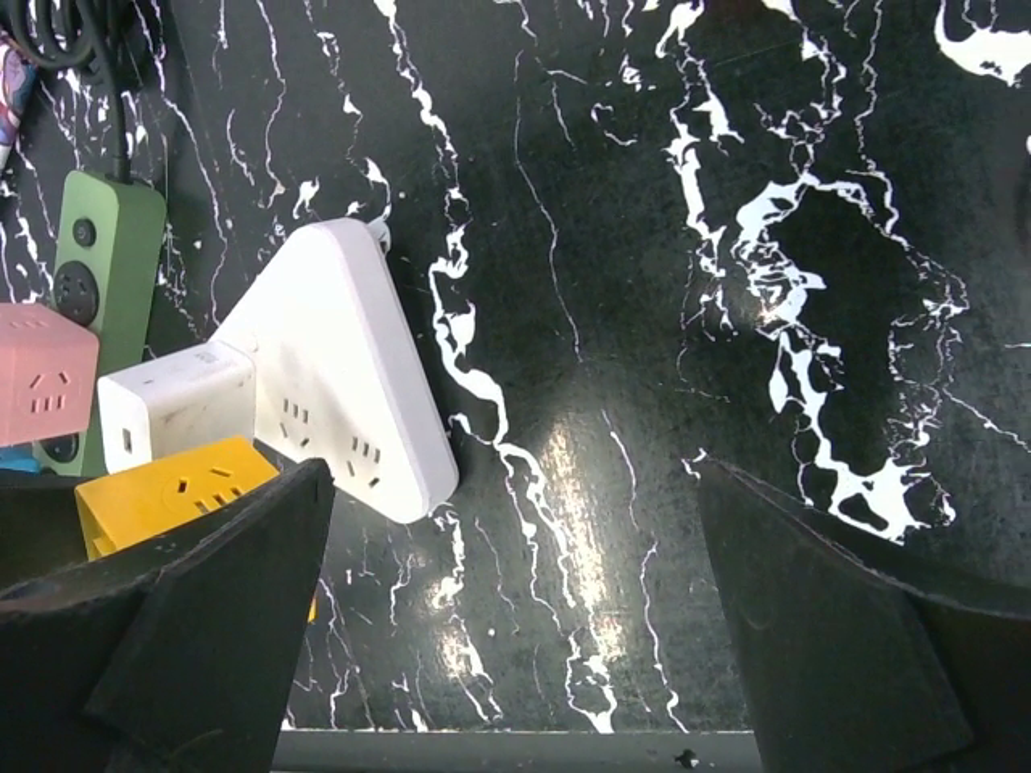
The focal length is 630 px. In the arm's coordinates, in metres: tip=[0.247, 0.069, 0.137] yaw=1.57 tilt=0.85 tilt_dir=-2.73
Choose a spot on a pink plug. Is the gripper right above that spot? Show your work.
Pink plug: pixel (49, 355)
Where the gripper would land: (643, 408)
Error right in the image ≈ -0.295 m
Error up in the image ≈ 0.022 m
Image right, in the arm's axes = (cos(yaw), sin(yaw)) = (cos(1.57), sin(1.57)) = (0.001, 1.000)
Image up, in the arm's axes = (-sin(yaw), cos(yaw)) = (-1.000, 0.001)
Move = error right * image right + error up * image up = -0.295 * (0.001, 1.000) + 0.022 * (-1.000, 0.001) = (-0.022, -0.295) m
New position = tip + move = (0.247, 0.069) + (-0.022, -0.295) = (0.225, -0.226) m
Distance to move = sqrt((-0.022)^2 + (-0.295)^2) = 0.296 m
Lined up (within 0.02 m)? 0.296 >= 0.02, so no
